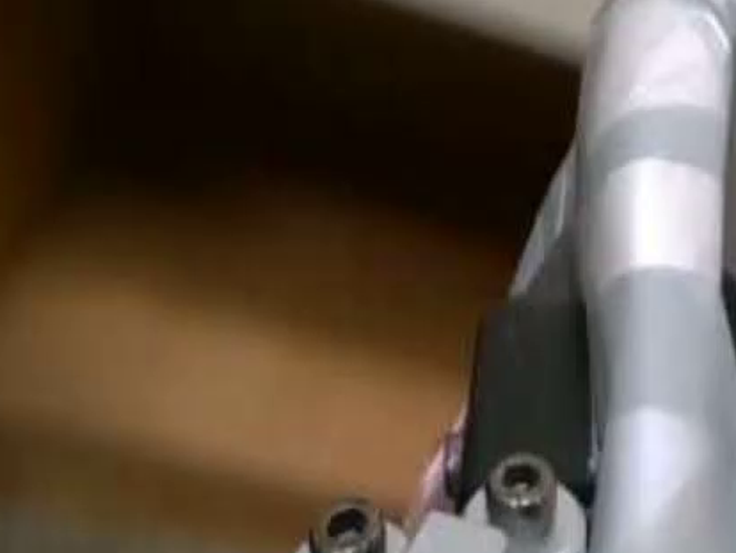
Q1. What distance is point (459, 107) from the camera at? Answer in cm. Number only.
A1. 66.1

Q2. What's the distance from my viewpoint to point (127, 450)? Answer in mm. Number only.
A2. 466

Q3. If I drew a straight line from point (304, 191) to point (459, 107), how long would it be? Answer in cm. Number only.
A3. 13.6

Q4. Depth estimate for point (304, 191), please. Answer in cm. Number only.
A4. 60.2

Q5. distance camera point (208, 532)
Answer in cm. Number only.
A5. 49.3

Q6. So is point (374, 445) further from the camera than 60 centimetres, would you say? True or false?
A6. False.

